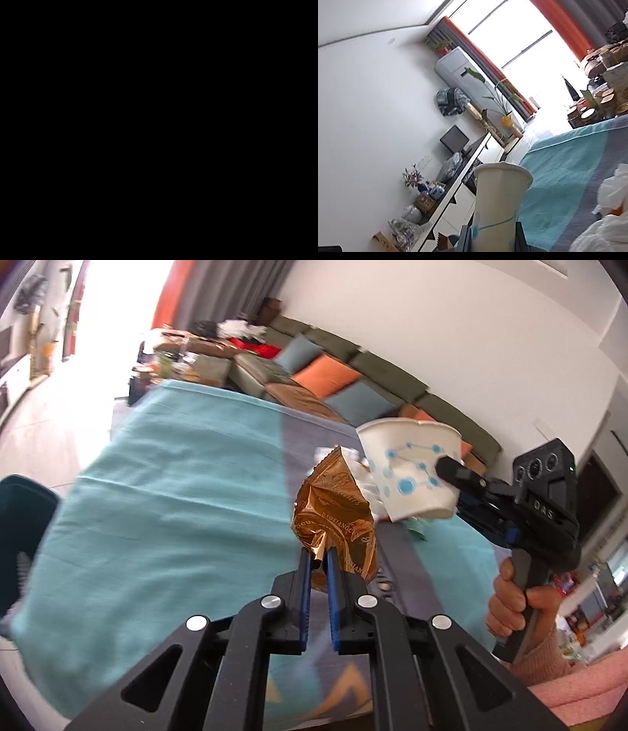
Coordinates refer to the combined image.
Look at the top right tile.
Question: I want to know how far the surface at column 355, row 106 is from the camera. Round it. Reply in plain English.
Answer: The surface at column 355, row 106 lies at roughly 8 ft from the camera.

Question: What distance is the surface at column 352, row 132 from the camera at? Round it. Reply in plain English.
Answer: In this image, the depth of the surface at column 352, row 132 is roughly 7 ft.

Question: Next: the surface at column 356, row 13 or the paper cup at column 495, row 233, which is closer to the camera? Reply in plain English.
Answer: Of the surface at column 356, row 13 and the paper cup at column 495, row 233, the shallower in depth is the paper cup at column 495, row 233.

